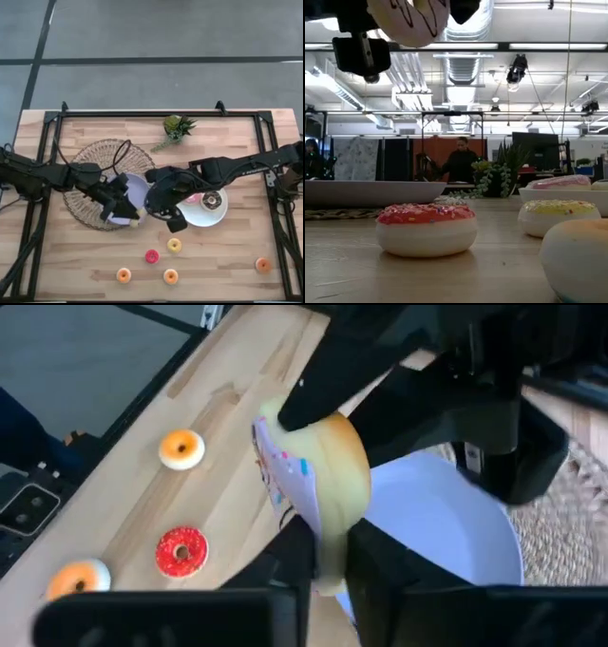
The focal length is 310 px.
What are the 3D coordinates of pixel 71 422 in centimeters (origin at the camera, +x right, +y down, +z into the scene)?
(-81.0, -18.1, 106.9)

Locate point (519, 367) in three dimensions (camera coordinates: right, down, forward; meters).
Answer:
(0.083, -0.041, 0.117)

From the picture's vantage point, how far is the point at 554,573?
318 mm

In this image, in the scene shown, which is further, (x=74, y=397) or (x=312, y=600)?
(x=74, y=397)

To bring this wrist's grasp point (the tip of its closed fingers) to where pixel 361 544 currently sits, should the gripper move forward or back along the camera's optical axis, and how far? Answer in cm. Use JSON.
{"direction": "back", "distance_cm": 3.1}

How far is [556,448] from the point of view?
129mm

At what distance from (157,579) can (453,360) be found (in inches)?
11.73

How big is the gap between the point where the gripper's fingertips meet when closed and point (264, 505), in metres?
0.229

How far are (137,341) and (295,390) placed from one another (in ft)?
4.680

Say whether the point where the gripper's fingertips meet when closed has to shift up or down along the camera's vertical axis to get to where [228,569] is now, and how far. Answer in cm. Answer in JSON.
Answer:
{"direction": "down", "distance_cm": 7.4}

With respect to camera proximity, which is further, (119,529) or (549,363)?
(119,529)

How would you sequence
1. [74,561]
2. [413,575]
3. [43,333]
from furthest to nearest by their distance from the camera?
[43,333], [74,561], [413,575]

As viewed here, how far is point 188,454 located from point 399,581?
311 mm

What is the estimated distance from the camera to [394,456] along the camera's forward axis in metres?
0.115

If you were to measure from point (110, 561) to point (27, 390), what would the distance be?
4.030 feet

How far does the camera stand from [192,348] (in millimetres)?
430

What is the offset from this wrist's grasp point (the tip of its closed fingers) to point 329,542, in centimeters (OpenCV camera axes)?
(-0.3, 0.2, -1.7)

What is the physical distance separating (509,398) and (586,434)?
1.411ft

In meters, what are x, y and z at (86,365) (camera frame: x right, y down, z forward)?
(-0.836, -0.422, 1.185)

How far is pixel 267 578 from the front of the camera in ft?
0.199

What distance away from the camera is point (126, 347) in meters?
1.230

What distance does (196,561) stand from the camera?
0.285 metres

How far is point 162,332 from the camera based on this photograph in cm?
128.1

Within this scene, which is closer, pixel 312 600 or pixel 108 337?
pixel 312 600

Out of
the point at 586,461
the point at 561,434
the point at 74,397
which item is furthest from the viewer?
the point at 74,397

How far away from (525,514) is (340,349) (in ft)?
1.169

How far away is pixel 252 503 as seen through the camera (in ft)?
1.090
